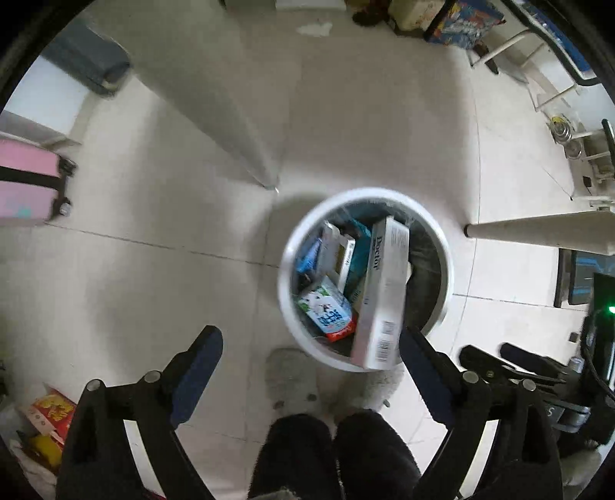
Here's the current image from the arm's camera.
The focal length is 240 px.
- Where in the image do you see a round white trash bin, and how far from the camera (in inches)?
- column 442, row 304, 11.9 in
